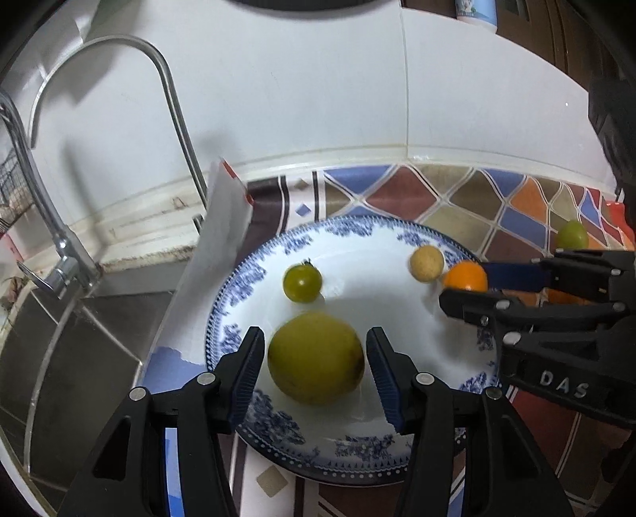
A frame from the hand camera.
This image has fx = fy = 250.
Input: Please compare the point at (444, 334) and the point at (148, 130) and say which is nearer to the camera.
Output: the point at (444, 334)
Input: Please compare the point at (275, 306) and the point at (295, 330) and say which is nearer to the camera.
Output: the point at (295, 330)
Input: Please compare the point at (329, 263) and the point at (275, 372) and say which is nearer to the camera.
Output: the point at (275, 372)
Input: the camera and the point at (295, 201) more than 50cm apart?
Output: no
Input: How far does the point at (275, 372) sit from the point at (444, 334) (cm)? Round it.
Output: 11cm
